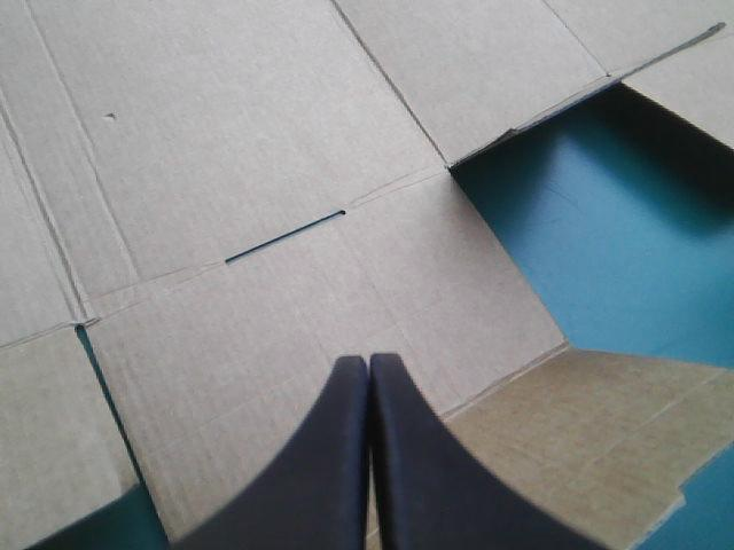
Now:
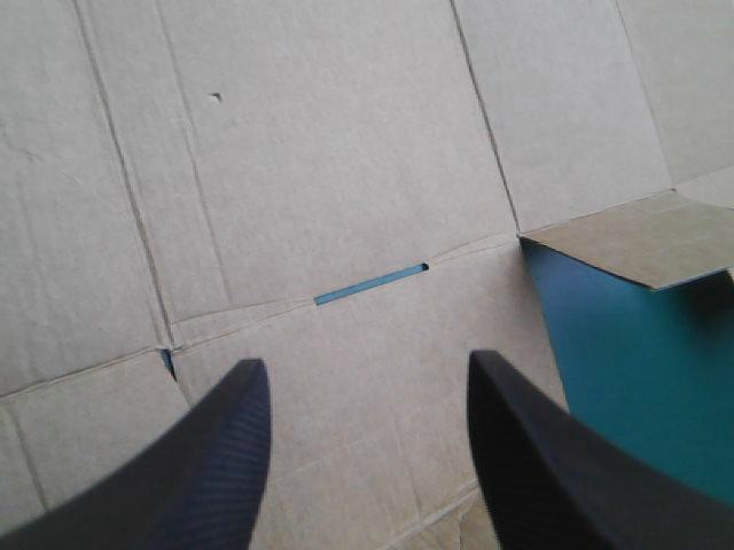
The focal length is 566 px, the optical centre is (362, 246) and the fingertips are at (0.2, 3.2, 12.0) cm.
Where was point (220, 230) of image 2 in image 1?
[124, 218]
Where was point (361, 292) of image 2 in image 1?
[274, 246]
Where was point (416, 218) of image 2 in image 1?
[324, 172]
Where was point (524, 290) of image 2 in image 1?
[465, 214]
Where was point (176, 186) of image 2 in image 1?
[80, 190]
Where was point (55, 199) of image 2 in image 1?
out of view
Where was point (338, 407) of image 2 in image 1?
[260, 351]
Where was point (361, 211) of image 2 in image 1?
[263, 177]
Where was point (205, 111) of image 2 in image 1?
[102, 129]
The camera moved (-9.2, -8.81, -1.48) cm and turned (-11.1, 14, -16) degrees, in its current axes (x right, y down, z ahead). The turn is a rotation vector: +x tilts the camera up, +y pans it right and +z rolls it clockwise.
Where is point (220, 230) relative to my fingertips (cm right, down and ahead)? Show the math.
Same point in image 1: (124, 218)
Lens distortion: small
Corrected for the turn = (124, 218) rotated by (11.1, -14, 16) degrees = (-37, -7)
Parallax in x = -37 − 220 = -257 px
Pixels from centre = -37 − 362 = -399 px
Depth = (focal length × move right − pixels from centre × move ahead) ÷ parallax = (566 × (-9.2) − (-399) × (-1.48)) ÷ (-257) = (-5207.2 − 590.52) ÷ (-257) = -5797.72 ÷ (-257) = 22.6 cm
Right of the camera = (x − centre x) × depth ÷ focal length = (220 − 362) × 22.6 ÷ 566 = -5.7 cm
Down from the camera = (y − centre y) × depth ÷ focal length = (230 − 246) × 22.6 ÷ 566 = -0.6 cm
Offset = (right, down, depth) − fingertips = (-5.7, -0.6, 22.6) − (0.2, 3.2, 12.0) = (-5.9, -3.8, 10.6) cm
Would the fingertips close on that exact spot? no
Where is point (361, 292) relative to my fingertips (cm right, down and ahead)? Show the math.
Same point in image 1: (274, 246)
Lens distortion: small
Corrected for the turn = (274, 246) rotated by (11.1, -14, 16) degrees = (141, 84)
Parallax in x = 141 − 361 = -220 px
Pixels from centre = 141 − 362 = -221 px
Depth = (focal length × move right − pixels from centre × move ahead) ÷ parallax = (566 × (-9.2) − (-221) × (-1.48)) ÷ (-220) = (-5207.2 − 327.08) ÷ (-220) = -5534.28 ÷ (-220) = 25.2 cm
Right of the camera = (x − centre x) × depth ÷ focal length = (361 − 362) × 25.2 ÷ 566 = 0.0 cm
Down from the camera = (y − centre y) × depth ÷ focal length = (292 − 246) × 25.2 ÷ 566 = 2.0 cm
Offset = (right, down, depth) − fingertips = (0.0, 2.0, 25.2) − (0.2, 3.2, 12.0) = (-0.2, -1.2, 13.2) cm
Would the fingertips close on that exact spot? no
